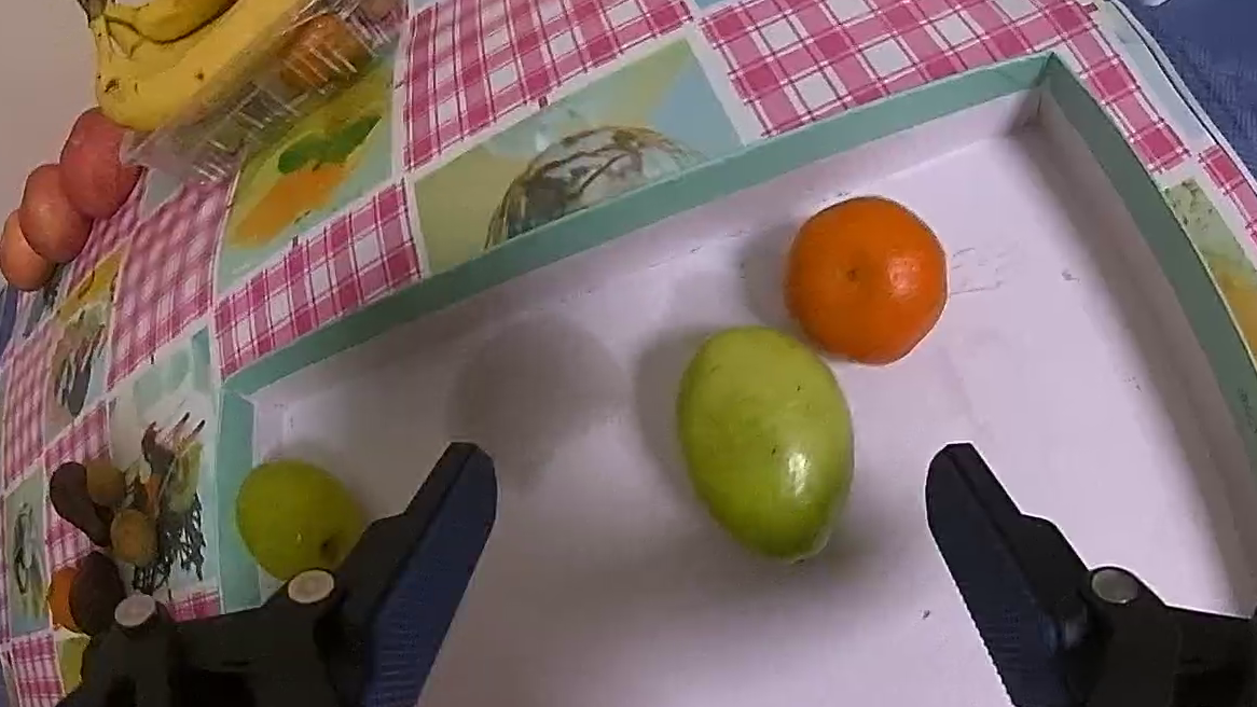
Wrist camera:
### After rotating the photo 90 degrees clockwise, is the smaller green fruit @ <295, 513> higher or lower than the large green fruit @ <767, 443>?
Higher.

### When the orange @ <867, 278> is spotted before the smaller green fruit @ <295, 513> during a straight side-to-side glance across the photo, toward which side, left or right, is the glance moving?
Left.

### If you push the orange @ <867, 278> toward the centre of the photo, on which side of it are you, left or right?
Right.

